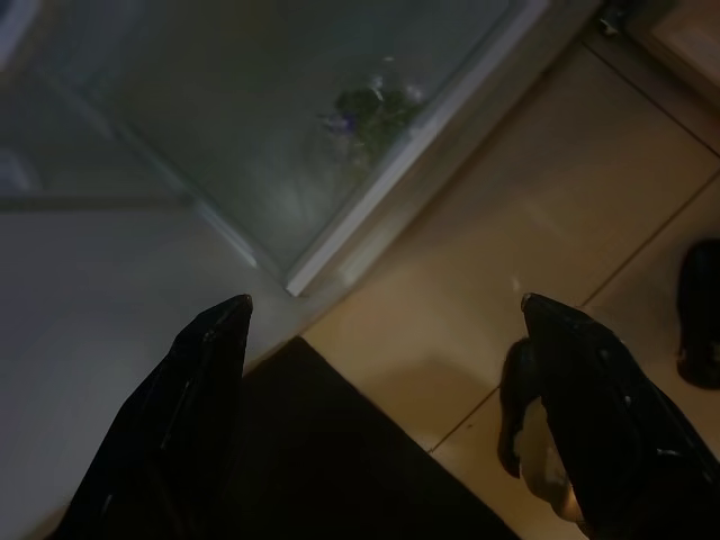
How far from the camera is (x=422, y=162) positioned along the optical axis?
401 mm

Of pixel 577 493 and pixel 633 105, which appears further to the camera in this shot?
pixel 633 105

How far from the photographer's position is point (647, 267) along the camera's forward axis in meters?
0.606

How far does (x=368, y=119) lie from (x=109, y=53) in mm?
284

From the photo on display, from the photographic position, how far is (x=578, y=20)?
1.763ft

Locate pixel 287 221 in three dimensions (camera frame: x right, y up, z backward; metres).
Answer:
(-0.090, 0.062, -0.567)

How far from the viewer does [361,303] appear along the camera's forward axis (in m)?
0.662

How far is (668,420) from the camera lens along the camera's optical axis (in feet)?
0.224

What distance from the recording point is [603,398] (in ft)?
0.246

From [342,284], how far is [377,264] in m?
0.076

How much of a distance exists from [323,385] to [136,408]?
0.621 meters

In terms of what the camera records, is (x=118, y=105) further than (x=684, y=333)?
No

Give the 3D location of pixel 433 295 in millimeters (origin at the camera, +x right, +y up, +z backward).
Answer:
(107, -36, -649)

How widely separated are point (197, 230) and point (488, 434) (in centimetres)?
50.2

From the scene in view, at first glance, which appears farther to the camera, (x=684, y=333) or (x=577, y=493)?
(x=684, y=333)

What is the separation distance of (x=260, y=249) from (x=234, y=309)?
1.222ft

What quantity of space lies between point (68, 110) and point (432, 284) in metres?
0.470

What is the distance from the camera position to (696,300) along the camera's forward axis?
59.1 centimetres

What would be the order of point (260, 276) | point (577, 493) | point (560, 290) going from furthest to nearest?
point (560, 290) → point (260, 276) → point (577, 493)

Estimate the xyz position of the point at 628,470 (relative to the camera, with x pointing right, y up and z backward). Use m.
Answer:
(0.042, -0.031, -0.069)

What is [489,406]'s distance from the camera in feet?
2.161

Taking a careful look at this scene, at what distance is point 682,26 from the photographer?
0.479 m

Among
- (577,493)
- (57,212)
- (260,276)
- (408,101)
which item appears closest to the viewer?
(577,493)
